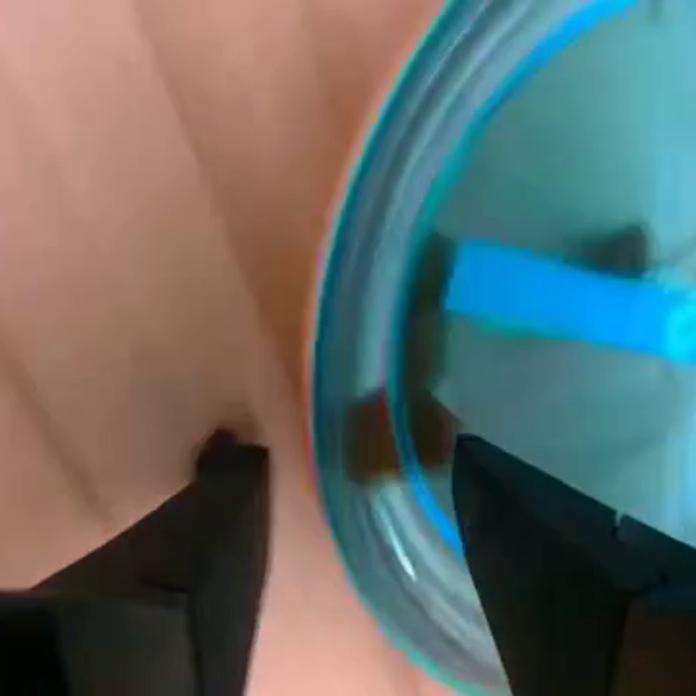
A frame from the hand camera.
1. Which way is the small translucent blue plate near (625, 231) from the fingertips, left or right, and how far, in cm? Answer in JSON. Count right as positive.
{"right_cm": 4.6}
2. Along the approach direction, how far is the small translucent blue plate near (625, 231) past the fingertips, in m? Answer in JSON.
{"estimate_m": 0.018}
